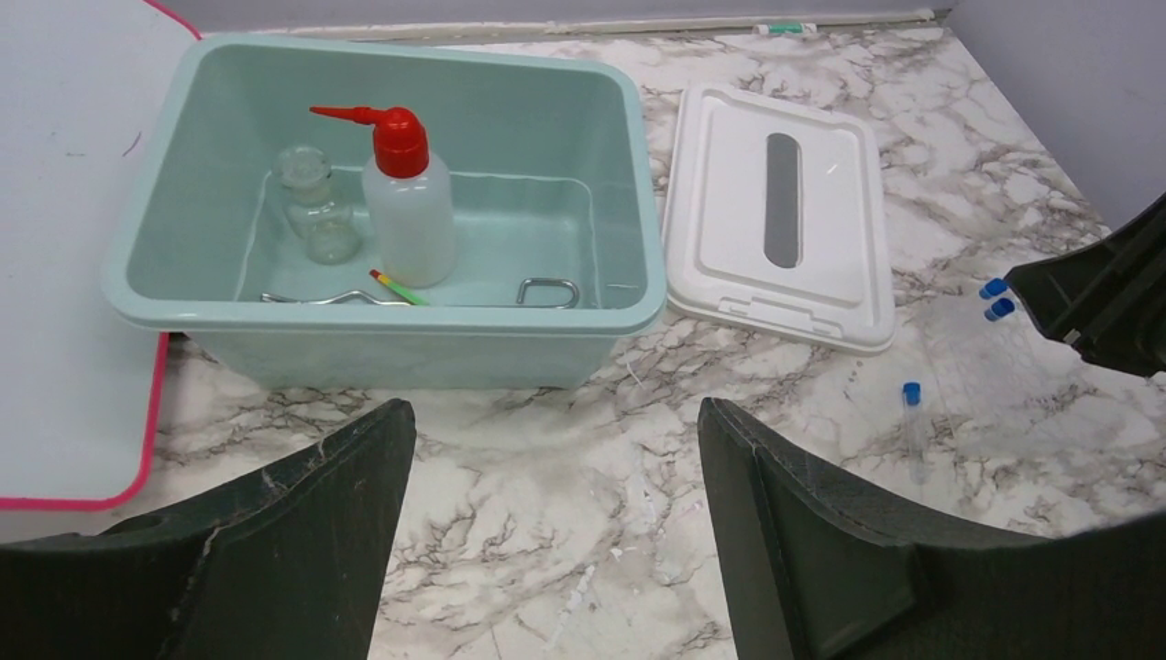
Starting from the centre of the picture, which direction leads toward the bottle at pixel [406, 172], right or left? Left
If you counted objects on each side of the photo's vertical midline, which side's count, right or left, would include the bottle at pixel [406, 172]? Left
